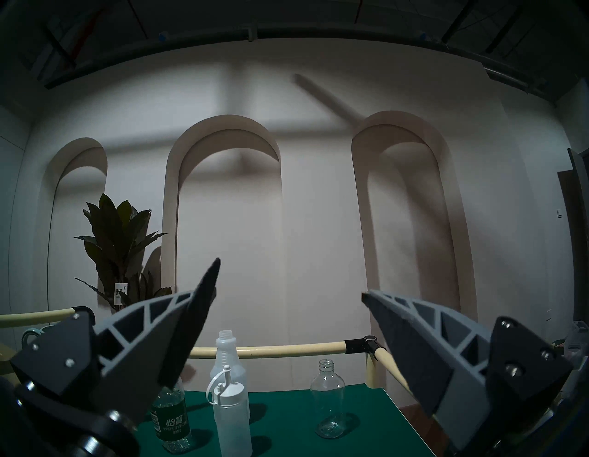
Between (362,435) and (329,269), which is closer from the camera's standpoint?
(362,435)

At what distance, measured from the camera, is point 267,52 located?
1691 millimetres

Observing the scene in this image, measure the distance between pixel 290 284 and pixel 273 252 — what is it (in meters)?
0.299

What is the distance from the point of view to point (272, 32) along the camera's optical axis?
5.701 feet

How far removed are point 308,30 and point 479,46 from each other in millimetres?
2873

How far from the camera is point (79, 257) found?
5.027 ft

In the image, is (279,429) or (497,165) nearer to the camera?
(279,429)

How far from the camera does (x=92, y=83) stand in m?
1.637

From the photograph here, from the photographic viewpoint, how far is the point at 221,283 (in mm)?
1547

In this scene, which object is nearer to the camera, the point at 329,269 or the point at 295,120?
the point at 329,269

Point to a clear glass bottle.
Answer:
[328, 405]

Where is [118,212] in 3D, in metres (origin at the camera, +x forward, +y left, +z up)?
(1.125, 0.946, 0.093)

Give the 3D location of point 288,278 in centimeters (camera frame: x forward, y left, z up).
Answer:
(138.3, 1.8, -30.7)

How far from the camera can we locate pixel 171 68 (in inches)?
65.09

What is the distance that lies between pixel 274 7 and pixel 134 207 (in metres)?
3.317

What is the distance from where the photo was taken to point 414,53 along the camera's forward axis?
5.741 feet

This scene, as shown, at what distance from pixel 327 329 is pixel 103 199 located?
1.467 meters

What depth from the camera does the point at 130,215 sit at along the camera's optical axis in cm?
117.4
